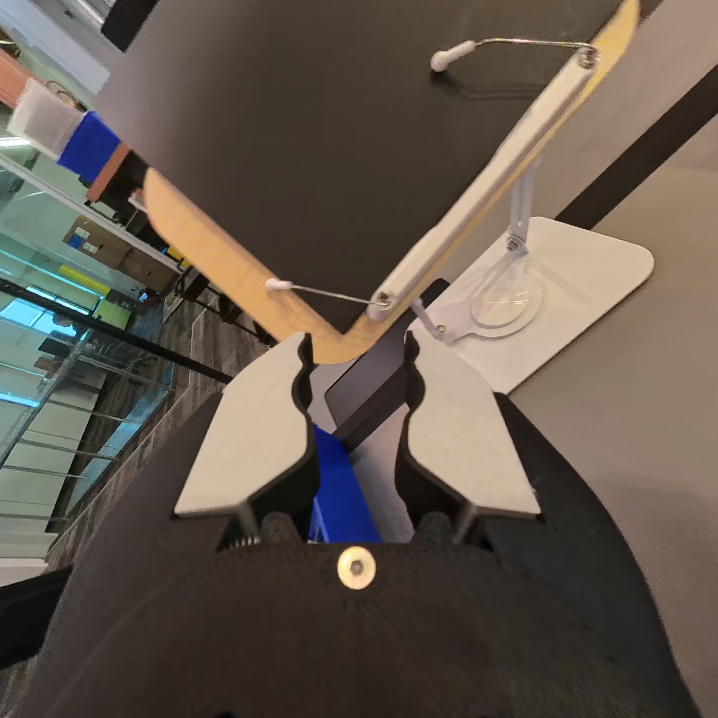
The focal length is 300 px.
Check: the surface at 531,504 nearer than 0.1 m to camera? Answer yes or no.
yes
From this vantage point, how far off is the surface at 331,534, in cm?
around 25.2 cm
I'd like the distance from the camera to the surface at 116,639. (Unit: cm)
around 4.2 cm
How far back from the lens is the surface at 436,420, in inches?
around 3.2 in
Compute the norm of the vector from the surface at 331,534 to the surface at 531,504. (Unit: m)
around 0.231 m
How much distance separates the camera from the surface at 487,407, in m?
around 0.085 m
